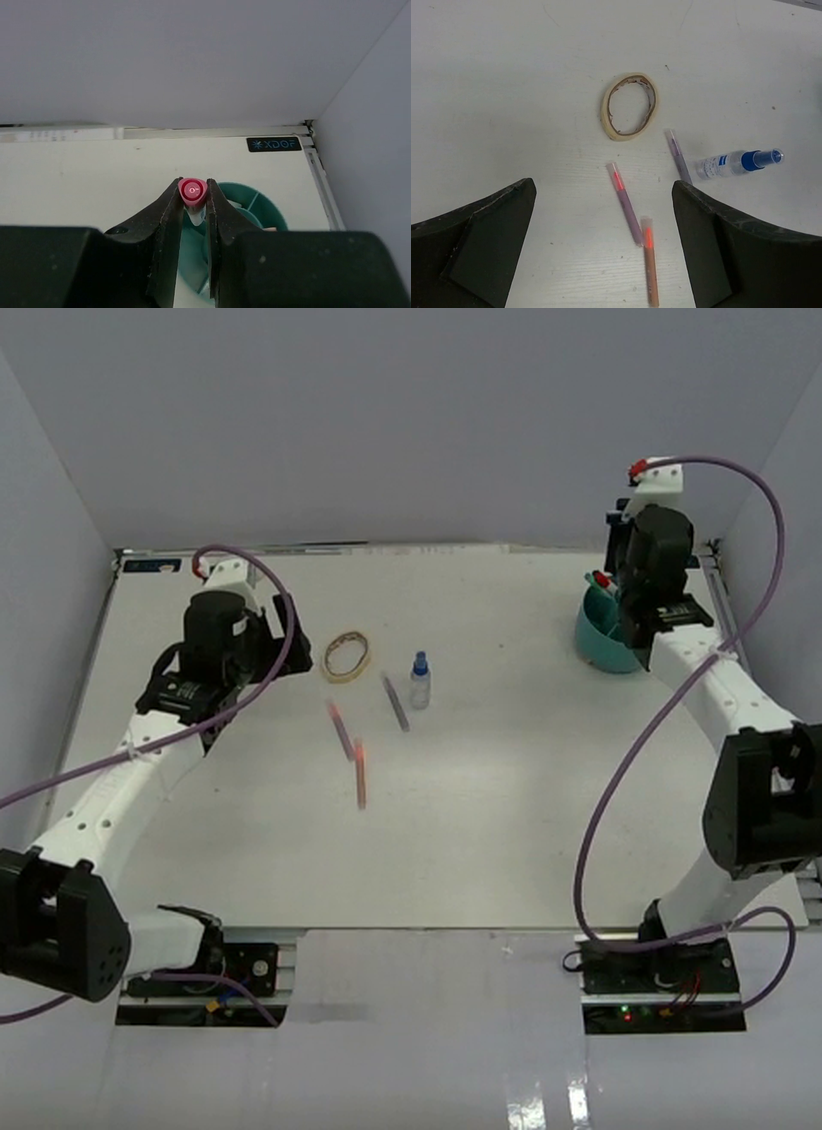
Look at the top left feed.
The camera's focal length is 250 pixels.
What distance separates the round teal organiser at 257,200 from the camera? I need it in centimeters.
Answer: 34.7 centimeters
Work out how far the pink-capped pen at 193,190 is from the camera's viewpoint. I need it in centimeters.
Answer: 13.0 centimeters
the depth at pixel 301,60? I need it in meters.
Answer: 0.409 meters
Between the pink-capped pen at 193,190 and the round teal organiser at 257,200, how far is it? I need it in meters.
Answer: 0.234 meters
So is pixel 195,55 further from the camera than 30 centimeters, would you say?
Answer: Yes
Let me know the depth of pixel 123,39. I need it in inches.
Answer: 13.8 inches
